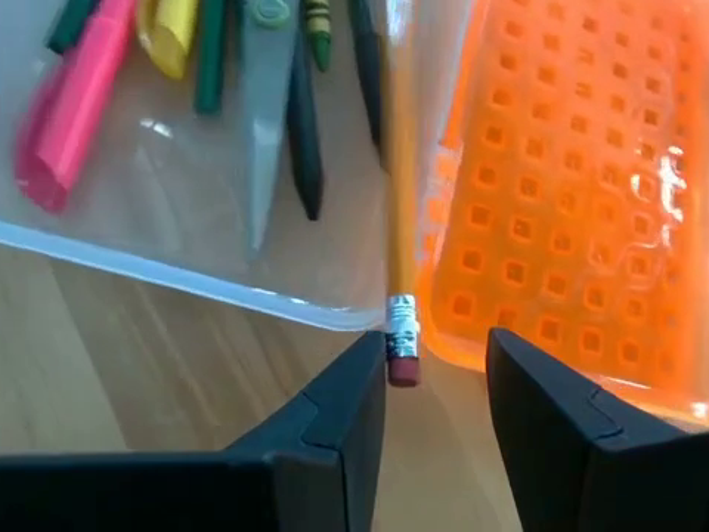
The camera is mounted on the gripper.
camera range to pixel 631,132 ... 194 mm
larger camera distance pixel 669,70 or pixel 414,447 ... Pixel 669,70
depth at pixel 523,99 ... 187 mm
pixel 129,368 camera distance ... 148 mm
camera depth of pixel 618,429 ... 58 mm
